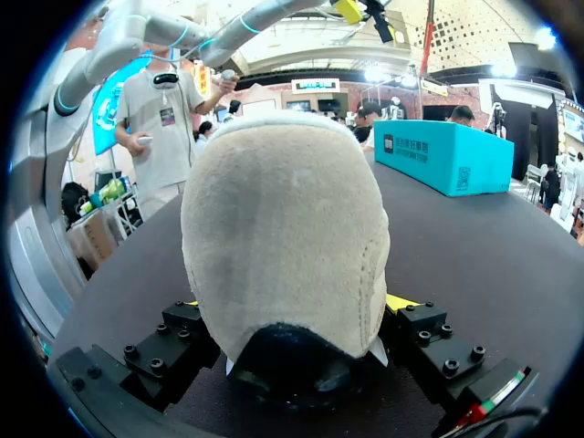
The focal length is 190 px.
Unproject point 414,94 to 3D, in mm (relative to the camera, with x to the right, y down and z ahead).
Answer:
(3345, -3972, 4154)

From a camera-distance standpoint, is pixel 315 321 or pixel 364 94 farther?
pixel 364 94

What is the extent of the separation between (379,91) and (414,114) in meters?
1.329

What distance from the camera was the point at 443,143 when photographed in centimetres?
26.9

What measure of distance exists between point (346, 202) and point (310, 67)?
711.6 cm

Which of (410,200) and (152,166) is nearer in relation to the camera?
(410,200)

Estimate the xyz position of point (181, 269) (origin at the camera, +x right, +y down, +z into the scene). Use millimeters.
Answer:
(-141, 51, 181)

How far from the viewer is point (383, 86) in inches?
178.36

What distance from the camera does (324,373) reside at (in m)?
0.048

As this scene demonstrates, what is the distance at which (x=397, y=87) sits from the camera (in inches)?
171.13

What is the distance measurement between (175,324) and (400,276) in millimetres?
163

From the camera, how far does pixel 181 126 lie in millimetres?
717

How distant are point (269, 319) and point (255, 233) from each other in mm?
25

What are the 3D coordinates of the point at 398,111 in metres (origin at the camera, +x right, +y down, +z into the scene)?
(2.171, -2.628, 3.537)

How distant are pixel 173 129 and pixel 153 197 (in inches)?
13.24

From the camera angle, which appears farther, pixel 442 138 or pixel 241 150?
pixel 442 138

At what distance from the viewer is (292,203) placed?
4.9 centimetres

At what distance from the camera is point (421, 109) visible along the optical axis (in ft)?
13.947

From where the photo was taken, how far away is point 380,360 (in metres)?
0.062

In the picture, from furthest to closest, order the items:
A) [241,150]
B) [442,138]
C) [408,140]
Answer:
[408,140] → [442,138] → [241,150]

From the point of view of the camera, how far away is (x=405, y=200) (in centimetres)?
28.8

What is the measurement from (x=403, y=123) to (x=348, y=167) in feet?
1.514

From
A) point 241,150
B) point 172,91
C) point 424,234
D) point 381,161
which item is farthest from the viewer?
point 172,91
